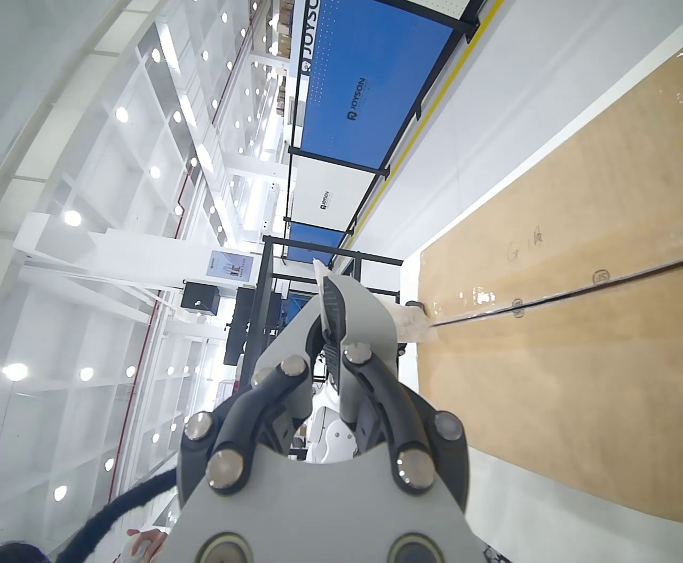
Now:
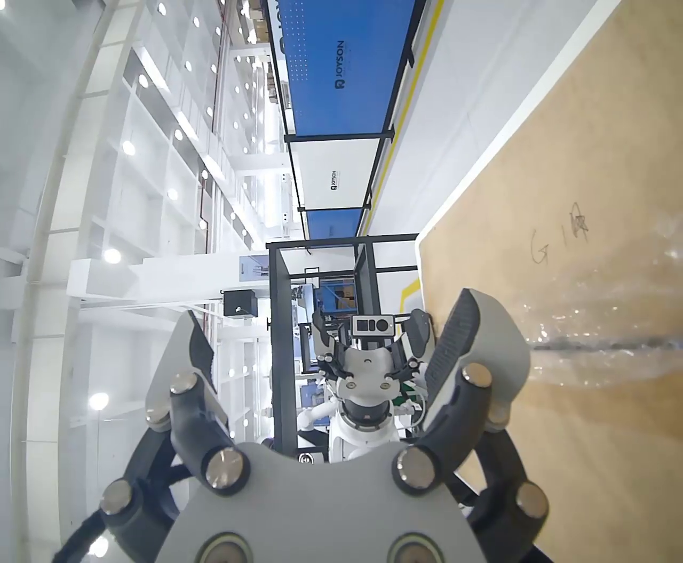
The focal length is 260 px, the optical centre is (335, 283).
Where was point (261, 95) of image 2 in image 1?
[269, 104]
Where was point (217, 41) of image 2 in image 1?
[240, 41]
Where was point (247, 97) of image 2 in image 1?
[255, 102]
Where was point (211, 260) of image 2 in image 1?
[180, 247]
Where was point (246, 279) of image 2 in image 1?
[214, 274]
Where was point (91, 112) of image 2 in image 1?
[96, 70]
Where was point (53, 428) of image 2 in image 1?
out of view
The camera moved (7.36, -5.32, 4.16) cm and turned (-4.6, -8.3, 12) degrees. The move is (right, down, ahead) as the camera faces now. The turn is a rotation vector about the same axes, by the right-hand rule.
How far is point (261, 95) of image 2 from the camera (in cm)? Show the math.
In image 1: (269, 104)
Lens distortion: too large to triangulate
Estimated depth ≈ 545.0 cm
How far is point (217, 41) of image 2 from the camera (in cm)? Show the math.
In image 1: (240, 41)
Lens distortion: too large to triangulate
Estimated depth ≈ 478.2 cm
